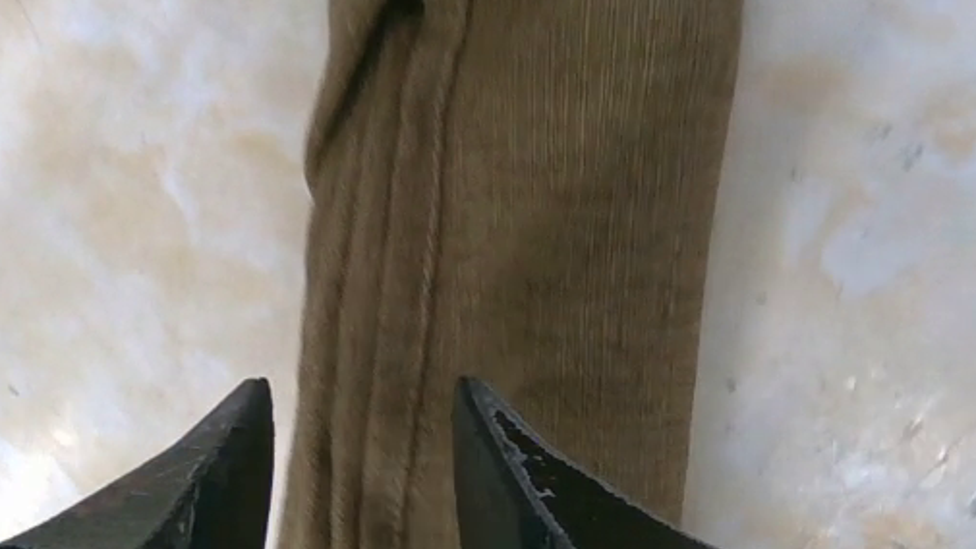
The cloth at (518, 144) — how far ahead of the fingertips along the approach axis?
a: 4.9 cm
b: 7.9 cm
a

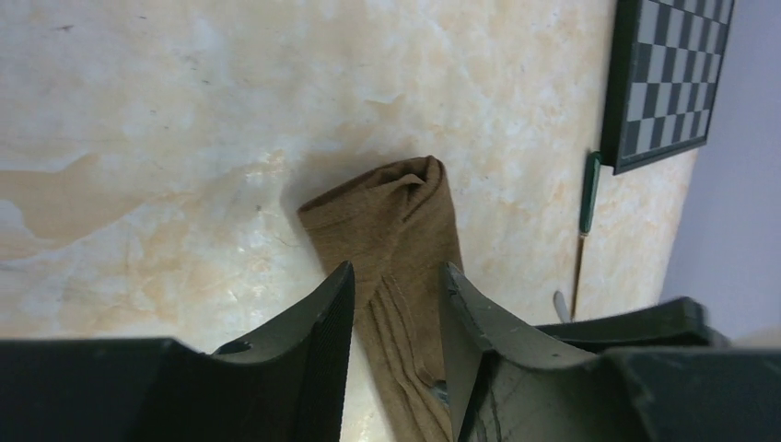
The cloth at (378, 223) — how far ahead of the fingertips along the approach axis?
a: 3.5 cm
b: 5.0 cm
b

